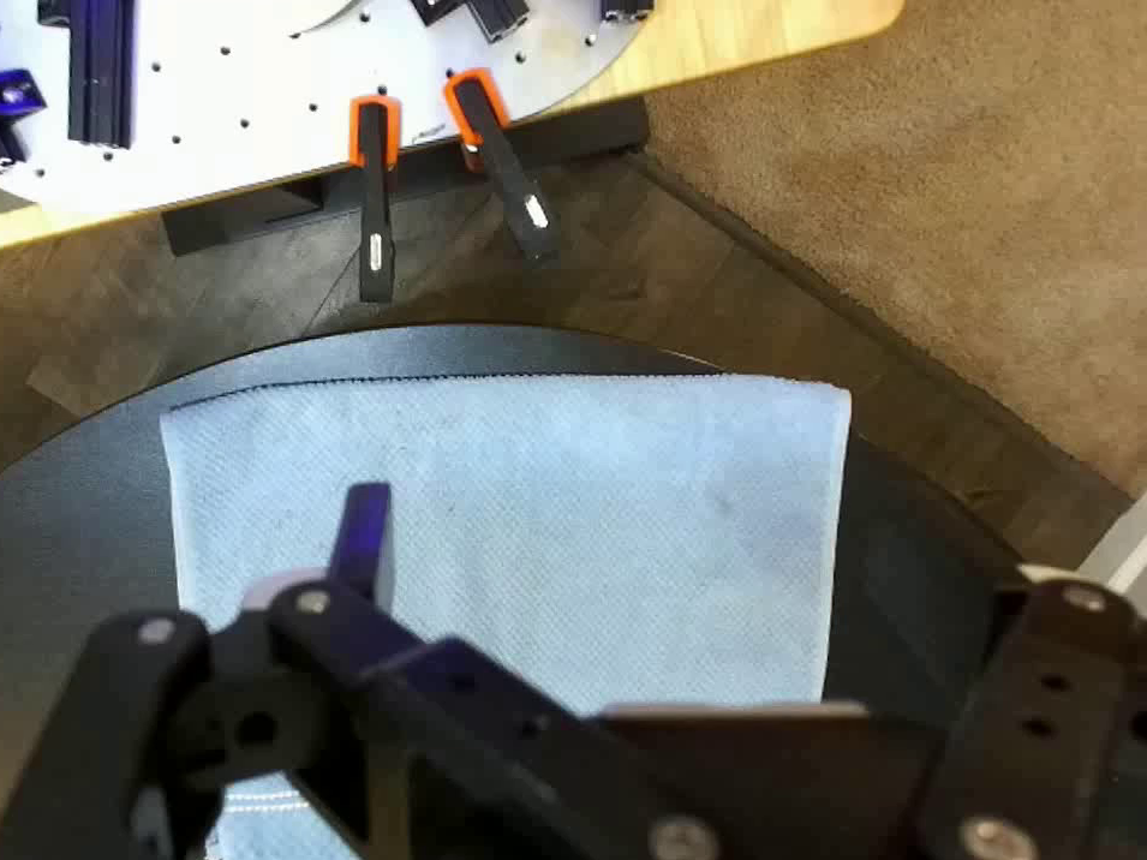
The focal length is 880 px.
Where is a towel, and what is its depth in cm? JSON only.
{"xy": [616, 500], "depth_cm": 58.3}
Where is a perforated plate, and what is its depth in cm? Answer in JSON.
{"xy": [243, 88], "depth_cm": 54.1}
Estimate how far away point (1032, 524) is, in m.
1.543
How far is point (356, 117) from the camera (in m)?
0.537
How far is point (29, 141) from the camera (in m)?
0.542
